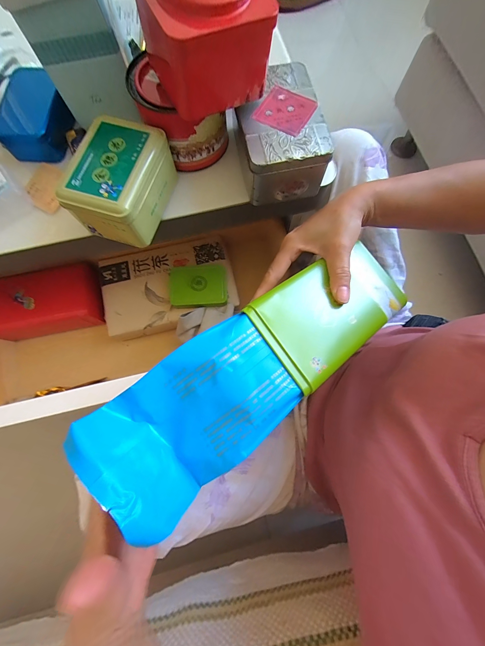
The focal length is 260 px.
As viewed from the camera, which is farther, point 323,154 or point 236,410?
point 323,154

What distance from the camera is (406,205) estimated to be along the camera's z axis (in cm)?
27.8

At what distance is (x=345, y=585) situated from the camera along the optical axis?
0.283 metres

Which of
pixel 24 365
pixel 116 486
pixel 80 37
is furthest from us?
pixel 24 365

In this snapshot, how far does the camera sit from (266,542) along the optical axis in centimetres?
49.7

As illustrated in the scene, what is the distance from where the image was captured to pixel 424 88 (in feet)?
2.582

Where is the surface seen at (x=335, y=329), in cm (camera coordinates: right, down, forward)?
(8.8, 0.6, 24.7)

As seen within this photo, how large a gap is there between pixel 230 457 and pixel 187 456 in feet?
0.117

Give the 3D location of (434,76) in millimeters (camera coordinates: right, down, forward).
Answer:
(545, -700, 742)

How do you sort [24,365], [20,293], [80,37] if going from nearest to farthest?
[80,37] < [20,293] < [24,365]

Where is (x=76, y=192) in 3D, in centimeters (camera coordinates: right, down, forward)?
(-15.7, -12.3, 24.7)

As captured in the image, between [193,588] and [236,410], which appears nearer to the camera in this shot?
[236,410]

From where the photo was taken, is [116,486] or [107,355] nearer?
[116,486]

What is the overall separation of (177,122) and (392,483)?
38.0cm

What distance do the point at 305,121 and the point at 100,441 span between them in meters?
0.342

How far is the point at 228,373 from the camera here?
0.681 feet

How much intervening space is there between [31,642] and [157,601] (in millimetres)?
150

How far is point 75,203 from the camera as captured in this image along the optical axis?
251 millimetres

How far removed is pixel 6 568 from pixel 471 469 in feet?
3.542

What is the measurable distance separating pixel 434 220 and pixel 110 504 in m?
0.397

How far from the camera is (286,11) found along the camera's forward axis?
107.2cm

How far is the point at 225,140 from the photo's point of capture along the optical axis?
0.322 meters

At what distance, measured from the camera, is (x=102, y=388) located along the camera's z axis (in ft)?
1.066
